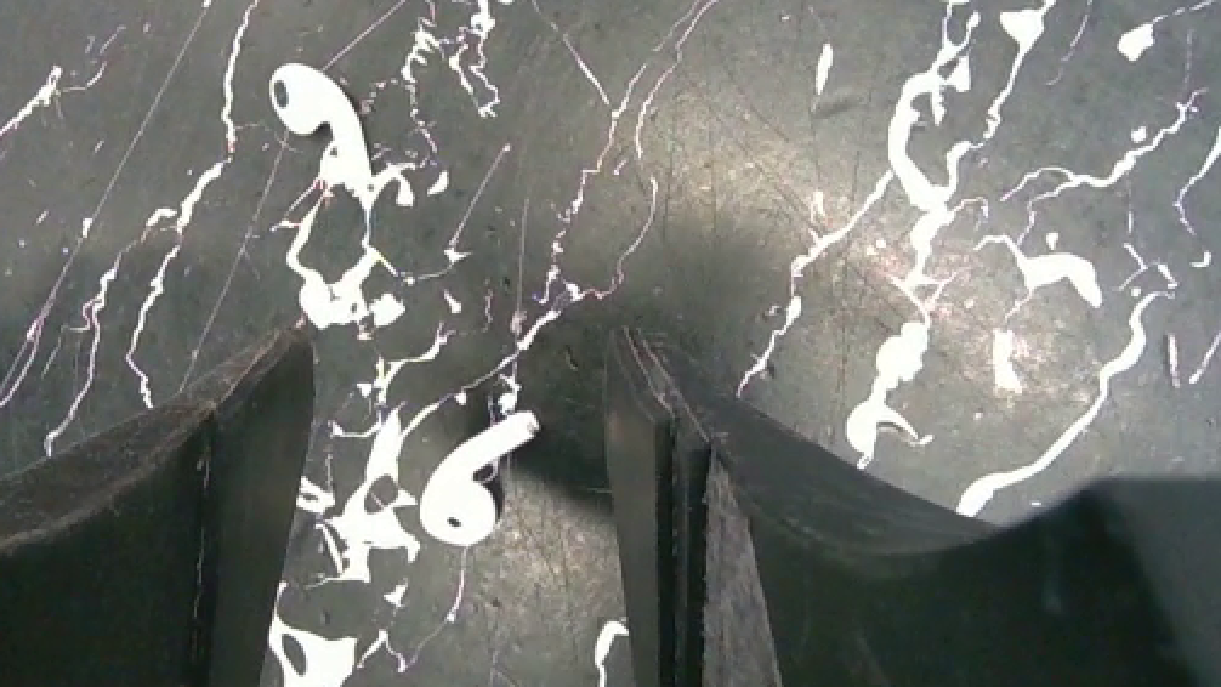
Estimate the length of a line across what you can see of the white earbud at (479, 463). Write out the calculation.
Physical size ≈ 2.8 cm
Endpoints: (444, 540), (498, 423)
Size in pixels = √((498 − 444)² + (540 − 423)²) = 129 px
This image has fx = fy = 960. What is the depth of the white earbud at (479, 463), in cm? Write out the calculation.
Distance = focal length × physical size / size in pixels = 960 × 2.8 / 129 = 20.8 cm
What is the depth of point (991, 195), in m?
0.191
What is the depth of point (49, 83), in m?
0.235
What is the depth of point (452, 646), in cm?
21.1
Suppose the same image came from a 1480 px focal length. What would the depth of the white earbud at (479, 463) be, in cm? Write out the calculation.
Distance = focal length × physical size / size in pixels = 1480 × 2.8 / 129 = 32.1 cm
